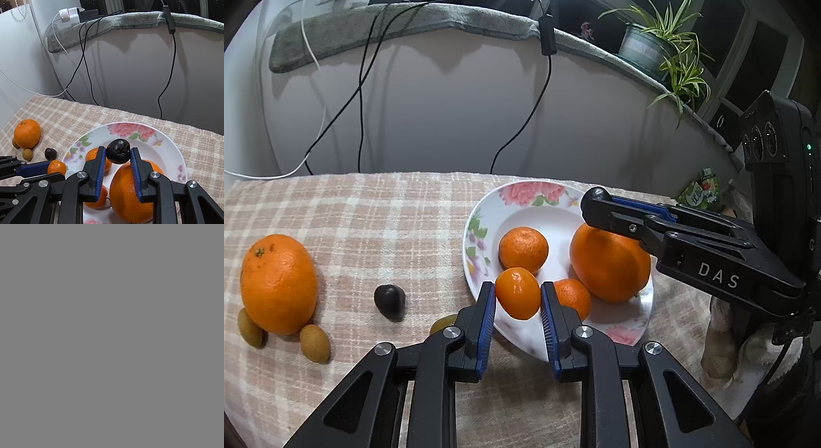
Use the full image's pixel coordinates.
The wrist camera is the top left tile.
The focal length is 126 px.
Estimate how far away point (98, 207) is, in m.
0.126
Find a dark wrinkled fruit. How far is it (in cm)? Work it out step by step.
Position in the image: (118, 151)
Edge pixels: (118, 138), (118, 164)
Span in pixels = 164 - 138 = 26 px
Actual span ≈ 2.5 cm
Distance from the camera = focal length · actual span / span in pixels = 126 · 2.5 / 26 = 12.1 cm
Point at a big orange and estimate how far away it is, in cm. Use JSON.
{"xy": [127, 196], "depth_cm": 10.2}
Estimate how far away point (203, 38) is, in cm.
19.0
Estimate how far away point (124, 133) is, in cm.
20.3
